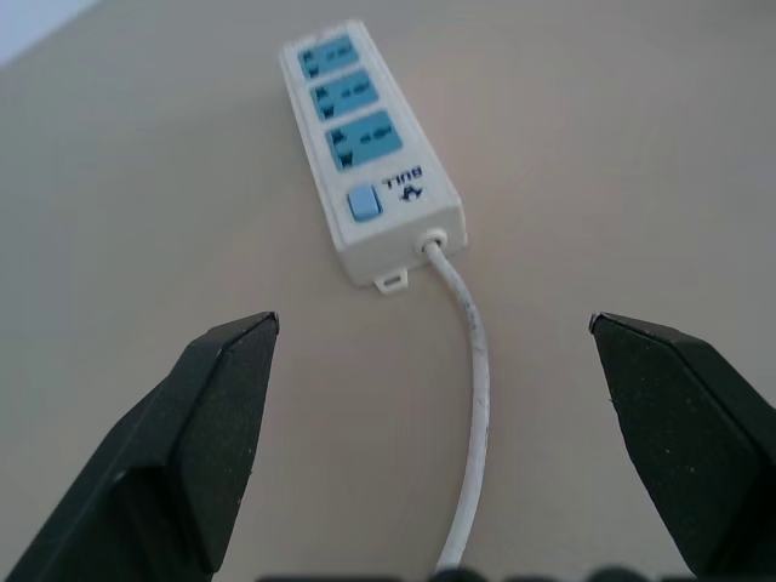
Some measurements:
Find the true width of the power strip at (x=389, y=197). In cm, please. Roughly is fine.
about 5 cm

